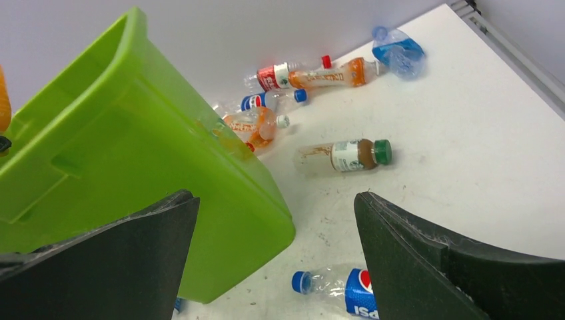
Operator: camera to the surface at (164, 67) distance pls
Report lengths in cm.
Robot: 37.5 cm
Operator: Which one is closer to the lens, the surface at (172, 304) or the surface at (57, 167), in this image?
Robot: the surface at (172, 304)
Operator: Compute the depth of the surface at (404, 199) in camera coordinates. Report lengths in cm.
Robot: 43.8 cm
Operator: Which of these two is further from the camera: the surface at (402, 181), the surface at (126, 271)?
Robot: the surface at (402, 181)
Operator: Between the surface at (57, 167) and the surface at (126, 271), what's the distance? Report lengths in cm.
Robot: 23.1 cm
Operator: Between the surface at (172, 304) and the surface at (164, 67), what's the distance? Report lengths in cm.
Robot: 33.1 cm
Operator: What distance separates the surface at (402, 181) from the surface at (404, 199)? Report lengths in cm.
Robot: 3.2 cm
